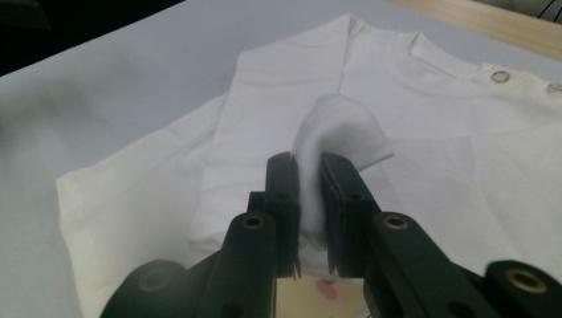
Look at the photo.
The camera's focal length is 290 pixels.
Operator: Give the range difference of the spot at (x=463, y=62) relative to the spot at (x=247, y=164). Round it. Say it as you would aloud.
Robot: four centimetres
Operator: Of the collar snaps near (x=500, y=76) and the spot at (x=149, y=33), which one is farther from the camera?
Robot: the spot at (x=149, y=33)
Operator: How far is the spot at (x=247, y=164) to the collar snaps near (x=500, y=76)? Round it. Say it as you would aloud.
Robot: twenty-three centimetres
Operator: More than 17 centimetres between the camera and the spot at (x=408, y=111)? (yes/no)
Robot: yes
Operator: Find the distance between the spot at (x=35, y=225) and the camera. Round it. Say it as you would aloud.
Robot: twenty-three centimetres
Operator: Tell me the distance between the camera and the spot at (x=45, y=253). Round it. Say it as you would aloud.
Robot: twenty-one centimetres
Operator: I'd like to know the distance between the spot at (x=492, y=150) and the spot at (x=463, y=62). Round it. Say it as you would aloud.
Robot: ten centimetres
Operator: From where this photo was taken, how far away is the spot at (x=492, y=150)? Round it. Say it as you would aloud.
Robot: twenty-one centimetres
